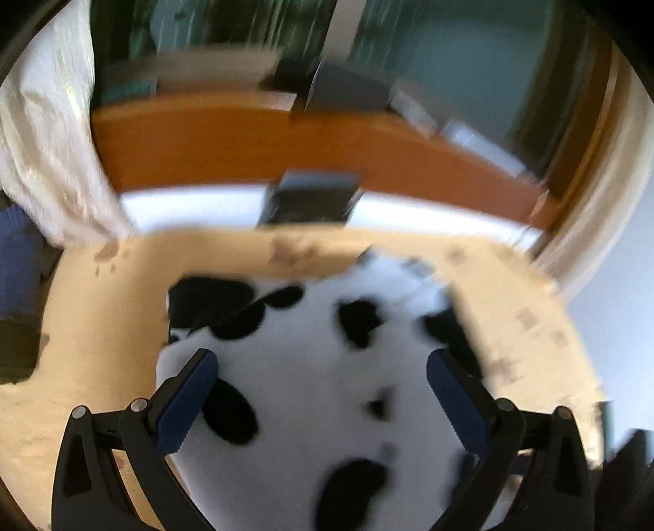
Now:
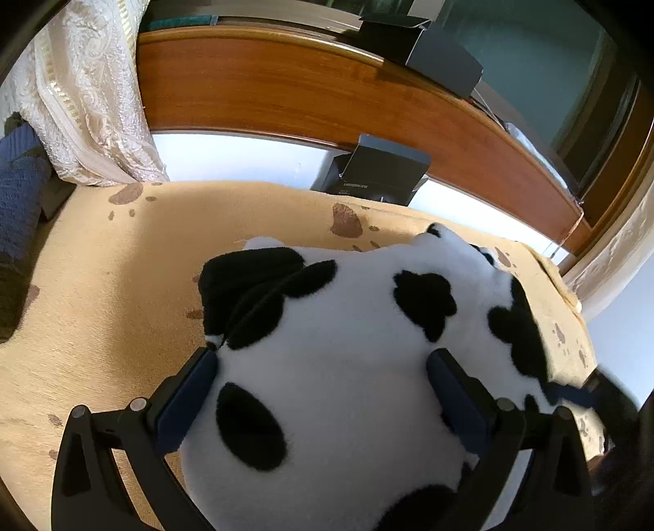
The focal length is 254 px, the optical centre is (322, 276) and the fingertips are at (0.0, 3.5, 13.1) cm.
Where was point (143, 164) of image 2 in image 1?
[116, 226]
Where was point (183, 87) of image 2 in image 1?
[137, 157]
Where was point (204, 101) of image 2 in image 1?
[155, 166]
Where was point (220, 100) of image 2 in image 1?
[168, 164]
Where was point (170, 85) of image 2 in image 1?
[125, 157]
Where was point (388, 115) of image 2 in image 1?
[311, 147]
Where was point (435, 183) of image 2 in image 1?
[373, 194]
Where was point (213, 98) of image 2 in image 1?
[163, 163]
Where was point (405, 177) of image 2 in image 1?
[336, 198]
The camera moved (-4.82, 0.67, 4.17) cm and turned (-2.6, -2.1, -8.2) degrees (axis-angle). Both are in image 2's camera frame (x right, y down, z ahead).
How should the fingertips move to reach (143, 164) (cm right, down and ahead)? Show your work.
Match in image 1: (116, 226)
Lens distortion: too large to triangulate
Estimated depth ≈ 19.1 cm
Right of the camera ≈ -18.3 cm
Down from the camera ≈ -11.5 cm
From the fingertips = (right, down, depth) - fingertips = (-18.3, -11.5, 19.1) - (0.0, 3.5, 13.1) = (-18.3, -15.0, 6.0) cm
Between the fingers? no
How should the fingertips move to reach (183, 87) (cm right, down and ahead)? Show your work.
Match in image 1: (137, 157)
Lens distortion: too large to triangulate
Estimated depth ≈ 15.7 cm
Right of the camera ≈ -12.8 cm
Down from the camera ≈ -17.5 cm
From the fingertips = (right, down, depth) - fingertips = (-12.8, -17.5, 15.7) - (0.0, 3.5, 13.1) = (-12.8, -21.0, 2.6) cm
Between the fingers? no
